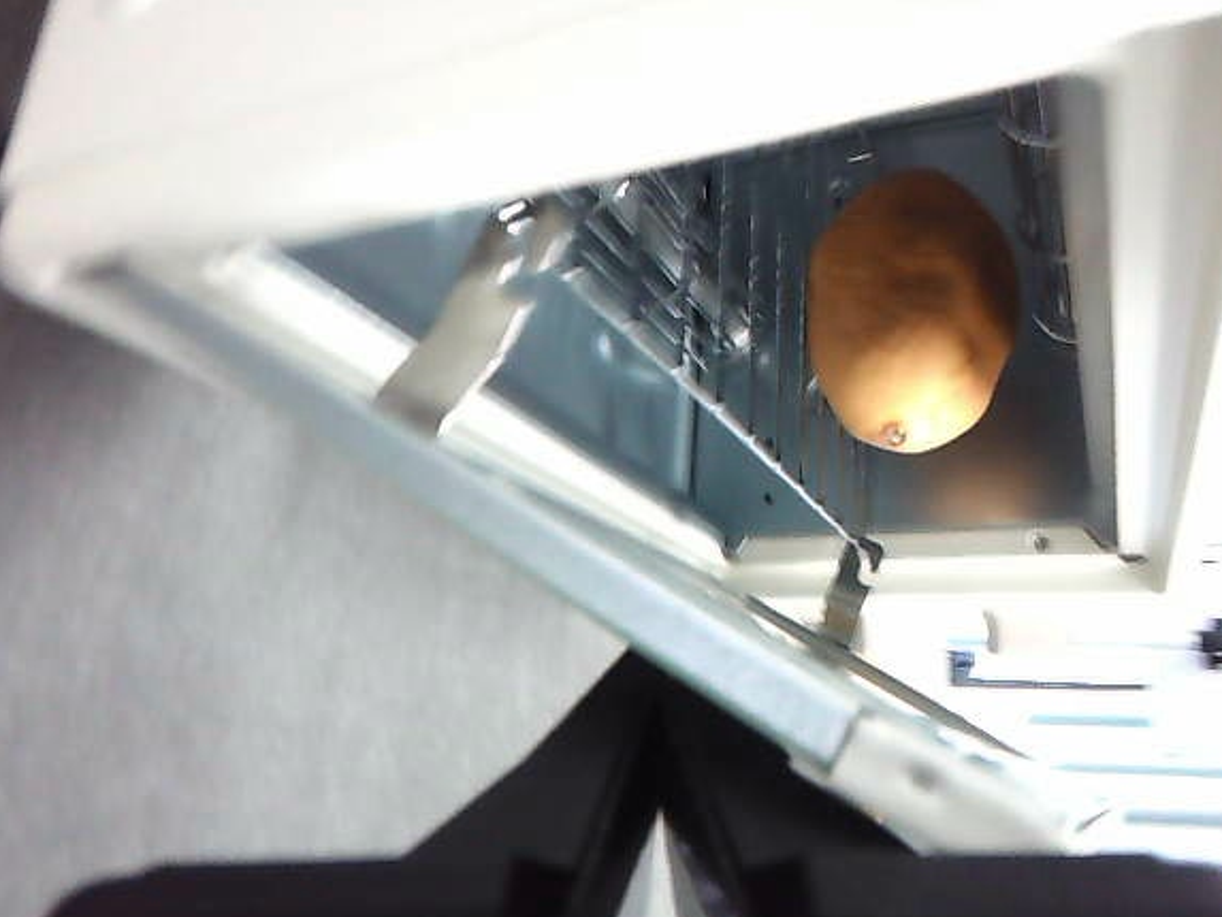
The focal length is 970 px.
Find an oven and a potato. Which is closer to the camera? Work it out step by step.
Oven: pixel (598, 47), depth ≈ 10.1 cm
Potato: pixel (911, 312), depth ≈ 26.0 cm
Depths: 10.1 < 26.0
Closer to the camera: oven
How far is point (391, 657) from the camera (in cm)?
27.3
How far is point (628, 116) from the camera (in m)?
0.103
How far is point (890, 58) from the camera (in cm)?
9.1
